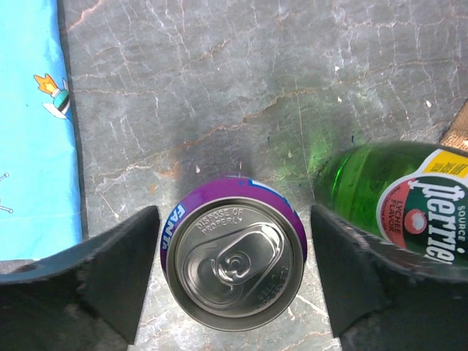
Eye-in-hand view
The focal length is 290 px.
**Question:** whats the distance to the blue printed sheet at (x=33, y=131) from the gripper fingers
No need to be exact. Tell me briefly.
**Answer:** 16 cm, roughly.

**Question:** whats the distance to the purple Fanta can at (x=234, y=252) from the gripper fingers
No need to be exact. Tell me briefly.
**Answer:** 4 cm, roughly.

**Question:** whats the distance to the green Perrier bottle at (x=387, y=193) from the gripper fingers
No need to be exact. Tell me briefly.
**Answer:** 7 cm, roughly.

